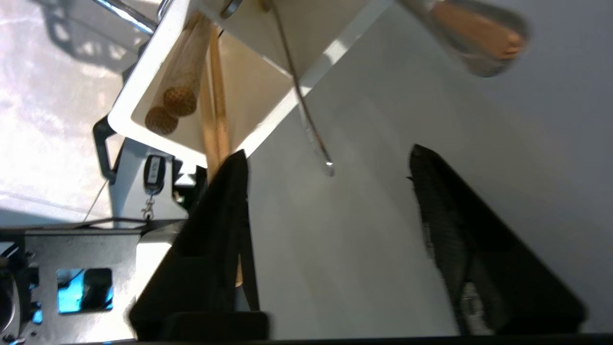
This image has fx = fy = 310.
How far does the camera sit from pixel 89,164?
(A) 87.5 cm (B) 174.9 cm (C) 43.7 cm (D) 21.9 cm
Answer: A
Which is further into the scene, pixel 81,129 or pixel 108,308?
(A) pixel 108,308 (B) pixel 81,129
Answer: B
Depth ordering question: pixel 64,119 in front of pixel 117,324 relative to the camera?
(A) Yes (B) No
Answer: B
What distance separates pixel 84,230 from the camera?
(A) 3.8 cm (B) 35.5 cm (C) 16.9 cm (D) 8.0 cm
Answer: B
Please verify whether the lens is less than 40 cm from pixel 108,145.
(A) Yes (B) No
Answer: B
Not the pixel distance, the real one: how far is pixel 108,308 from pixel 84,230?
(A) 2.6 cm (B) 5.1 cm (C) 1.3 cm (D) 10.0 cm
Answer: D
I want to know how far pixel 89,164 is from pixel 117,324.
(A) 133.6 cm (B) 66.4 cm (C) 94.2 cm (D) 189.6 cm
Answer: B
